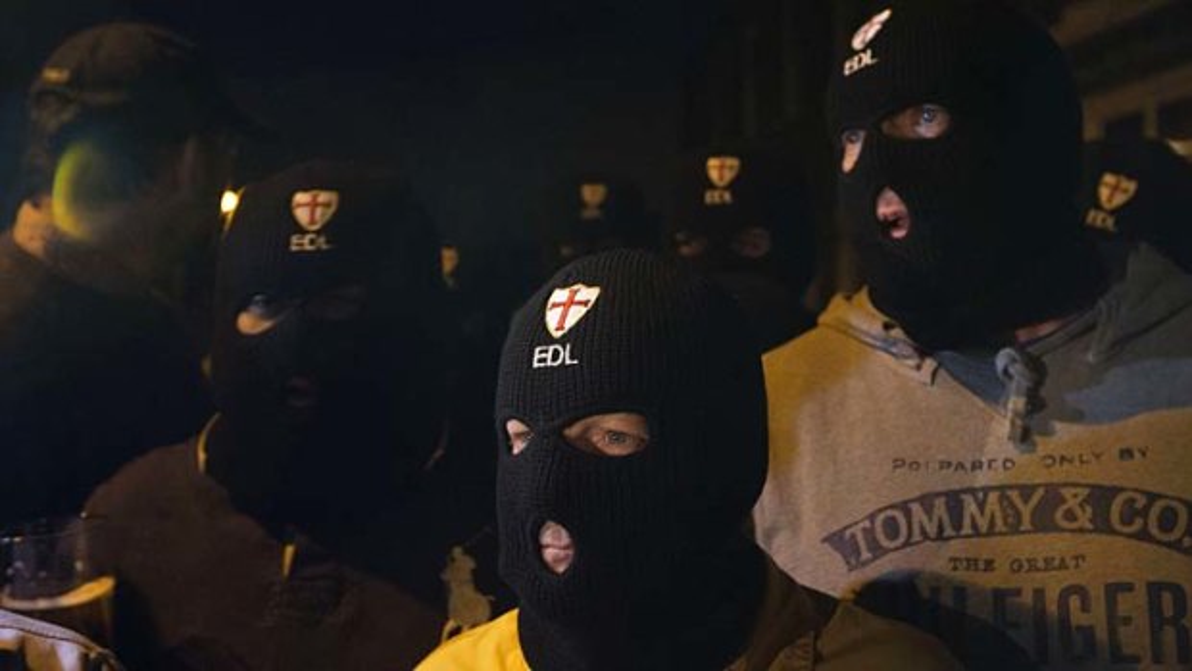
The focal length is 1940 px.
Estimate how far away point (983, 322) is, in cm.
177.8
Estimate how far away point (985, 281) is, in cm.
176.1
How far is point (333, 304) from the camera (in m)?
1.882
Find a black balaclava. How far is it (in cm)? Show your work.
Pixel: (320, 358)
Opposite edges: (308, 527), (339, 166)
Size in pixels = √((339 - 308)² + (527 - 166)²) = 362 px
True size ≈ 35.6 cm
Distance from the camera = focal length · true size / size in pixels = 1940 · 35.6 / 362 = 190.8 cm
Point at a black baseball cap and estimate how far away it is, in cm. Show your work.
Pixel: (139, 79)
Opposite edges: (49, 58), (260, 127)
Size in pixels = √((260 - 49)² + (127 - 58)²) = 222 px
True size ≈ 22.0 cm
Distance from the camera = focal length · true size / size in pixels = 1940 · 22.0 / 222 = 192.3 cm
